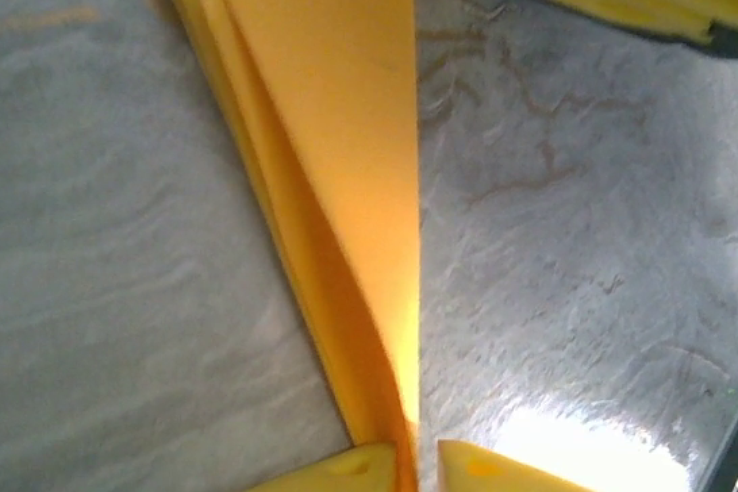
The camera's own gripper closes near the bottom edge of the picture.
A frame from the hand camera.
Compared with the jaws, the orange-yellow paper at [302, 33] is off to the left.
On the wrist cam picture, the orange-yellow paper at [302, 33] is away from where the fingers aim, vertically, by 0.070 meters up.
